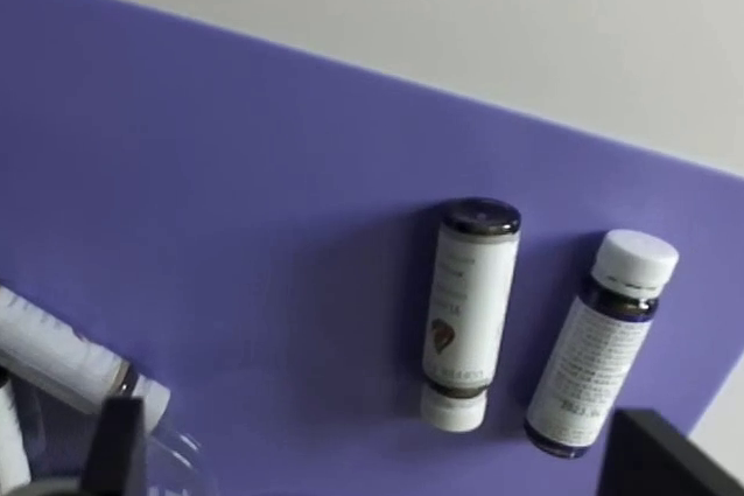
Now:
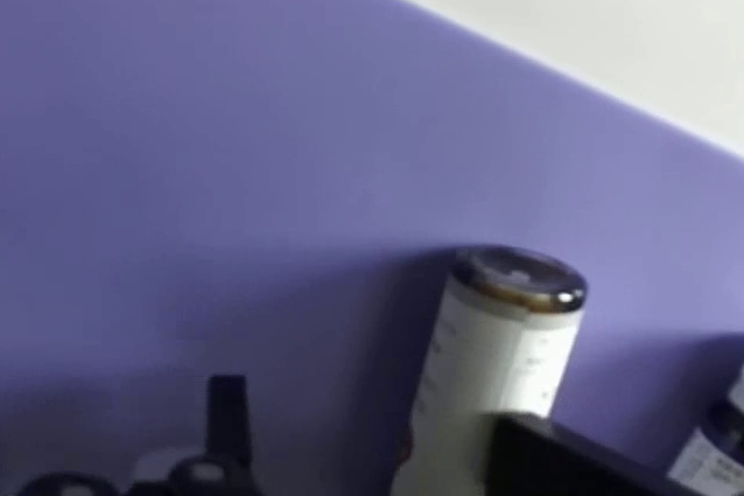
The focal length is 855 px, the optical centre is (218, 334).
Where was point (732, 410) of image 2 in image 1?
[592, 280]
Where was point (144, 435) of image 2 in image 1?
[243, 334]
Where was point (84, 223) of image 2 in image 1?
[195, 213]
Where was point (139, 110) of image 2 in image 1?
[220, 146]
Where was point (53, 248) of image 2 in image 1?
[179, 229]
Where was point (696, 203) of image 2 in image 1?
[557, 159]
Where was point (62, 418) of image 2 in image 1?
[193, 329]
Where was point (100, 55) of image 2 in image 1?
[196, 119]
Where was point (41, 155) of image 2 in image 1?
[167, 178]
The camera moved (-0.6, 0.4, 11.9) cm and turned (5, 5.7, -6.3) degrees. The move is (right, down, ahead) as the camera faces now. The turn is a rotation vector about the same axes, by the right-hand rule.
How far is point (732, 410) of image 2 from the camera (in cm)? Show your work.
Match in image 1: (592, 280)
Lens distortion: small
With the camera's turn undone = (592, 280) rotated by (-5, -5.7, 6.3) degrees = (494, 390)
Shift in x = 494 − 732 = -238 px
Pixels from centre = 494 − 218 = 276 px
Depth = (focal length × move right − pixels from centre × move ahead) / shift = (855 × (-0.6) − 276 × 11.9) / (-238) = (-513 − 3284.4) / (-238) = -3797.4 / (-238) = 16.0 cm
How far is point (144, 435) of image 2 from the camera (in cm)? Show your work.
Match in image 1: (243, 334)
Lens distortion: small
With the camera's turn undone = (243, 334) rotated by (-5, -5.7, 6.3) degrees = (154, 407)
Shift in y = 407 − 435 = -28 px
Pixels from centre = 407 − 334 = 73 px
Depth = (focal length × move down − pixels from centre × move ahead) / shift = (855 × 0.4 − 73 × 11.9) / (-28) = (342 − 868.7) / (-28) = -526.7 / (-28) = 18.8 cm
